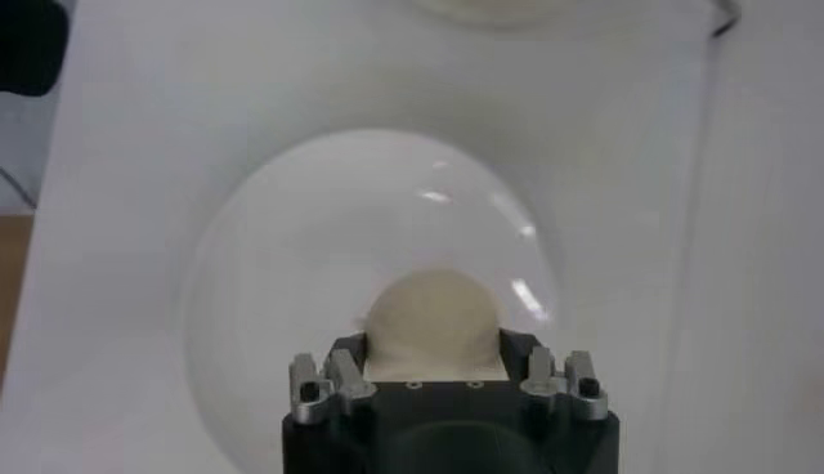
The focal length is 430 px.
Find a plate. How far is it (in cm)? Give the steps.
Pixel: (259, 272)
Endpoints: (188, 357), (513, 200)
Apparent span = √((513 - 188)² + (357 - 200)²) = 361 px
True span ≈ 29.2 cm
Distance from the camera = focal length × true span / apparent span = 430 × 29.2 / 361 = 34.8 cm
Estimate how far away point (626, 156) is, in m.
0.440
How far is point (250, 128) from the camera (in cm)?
34.2
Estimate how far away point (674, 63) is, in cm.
45.5
